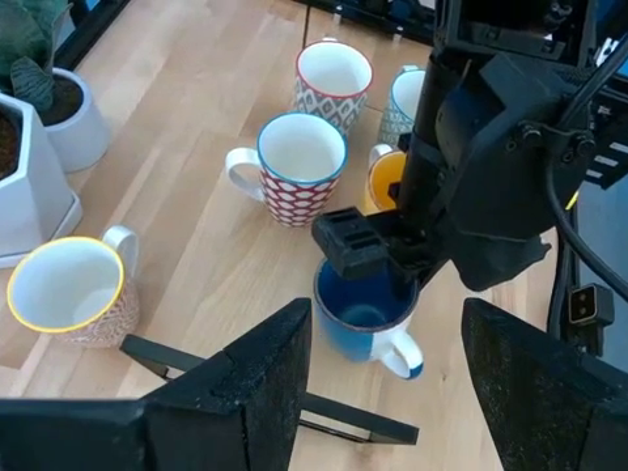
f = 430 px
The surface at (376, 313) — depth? About 386 mm
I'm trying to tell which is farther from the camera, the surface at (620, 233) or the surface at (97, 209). The surface at (620, 233)
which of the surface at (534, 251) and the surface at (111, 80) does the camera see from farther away The surface at (111, 80)
